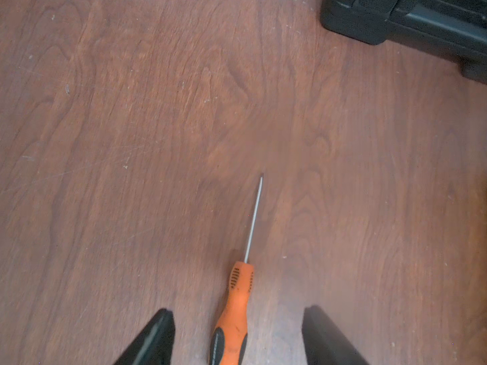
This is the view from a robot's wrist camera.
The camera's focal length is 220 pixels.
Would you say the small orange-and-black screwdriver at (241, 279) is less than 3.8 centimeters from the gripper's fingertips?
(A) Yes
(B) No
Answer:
B
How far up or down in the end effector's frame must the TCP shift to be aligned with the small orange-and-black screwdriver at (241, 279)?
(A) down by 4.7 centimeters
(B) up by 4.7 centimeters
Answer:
A
